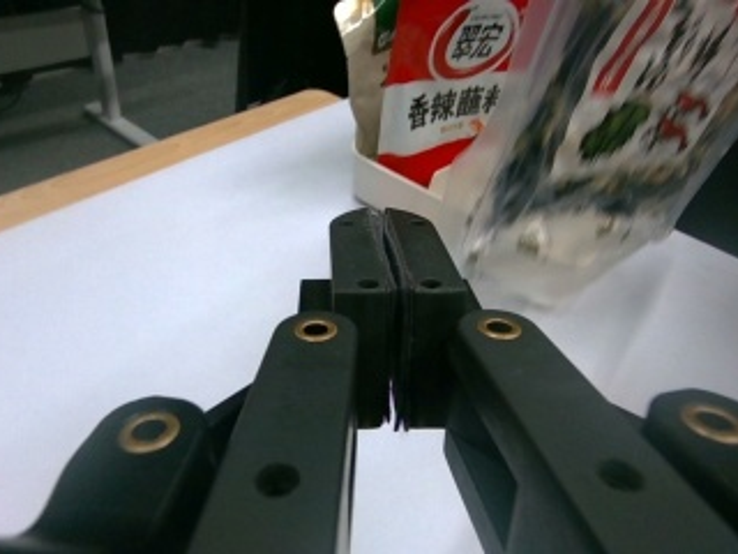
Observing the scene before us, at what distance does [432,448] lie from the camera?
29.2 cm

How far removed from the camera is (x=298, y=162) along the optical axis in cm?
50.8

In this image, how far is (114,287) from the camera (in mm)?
341

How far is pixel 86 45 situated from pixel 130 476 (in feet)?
6.484

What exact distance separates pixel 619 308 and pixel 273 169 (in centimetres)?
33.4

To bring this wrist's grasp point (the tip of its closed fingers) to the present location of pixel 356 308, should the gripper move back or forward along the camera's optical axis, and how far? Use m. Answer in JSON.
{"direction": "back", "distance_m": 0.024}

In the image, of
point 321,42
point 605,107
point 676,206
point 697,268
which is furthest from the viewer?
point 321,42

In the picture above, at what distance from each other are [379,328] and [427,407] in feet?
0.059

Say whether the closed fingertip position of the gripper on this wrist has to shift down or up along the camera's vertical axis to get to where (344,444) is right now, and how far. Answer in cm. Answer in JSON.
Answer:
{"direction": "down", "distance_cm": 2.3}

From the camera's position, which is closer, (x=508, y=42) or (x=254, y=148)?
(x=508, y=42)

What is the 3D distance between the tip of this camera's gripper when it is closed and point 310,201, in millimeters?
360

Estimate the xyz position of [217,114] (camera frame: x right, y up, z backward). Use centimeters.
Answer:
(-61.7, 66.2, -200.8)

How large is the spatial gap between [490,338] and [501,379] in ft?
0.035

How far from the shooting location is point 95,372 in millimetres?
288

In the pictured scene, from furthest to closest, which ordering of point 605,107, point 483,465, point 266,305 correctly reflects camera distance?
point 266,305 → point 605,107 → point 483,465

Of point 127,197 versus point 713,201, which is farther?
point 713,201

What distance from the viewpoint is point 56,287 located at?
1.087ft

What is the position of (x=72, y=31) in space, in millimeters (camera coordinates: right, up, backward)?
(-955, 791, -1556)

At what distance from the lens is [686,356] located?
38.8 centimetres

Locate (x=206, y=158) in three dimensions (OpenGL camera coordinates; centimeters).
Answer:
(-16.1, 11.7, -48.6)

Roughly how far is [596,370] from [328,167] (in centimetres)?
30.8

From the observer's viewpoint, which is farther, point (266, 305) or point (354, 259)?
point (266, 305)

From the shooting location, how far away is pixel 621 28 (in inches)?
7.27

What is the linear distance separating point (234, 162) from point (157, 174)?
2.89 inches

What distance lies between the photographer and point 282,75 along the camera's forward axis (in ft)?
5.062

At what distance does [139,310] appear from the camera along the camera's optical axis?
1.082 feet

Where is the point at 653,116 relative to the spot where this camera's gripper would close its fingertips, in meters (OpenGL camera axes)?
(0.125, 0.066, -0.116)
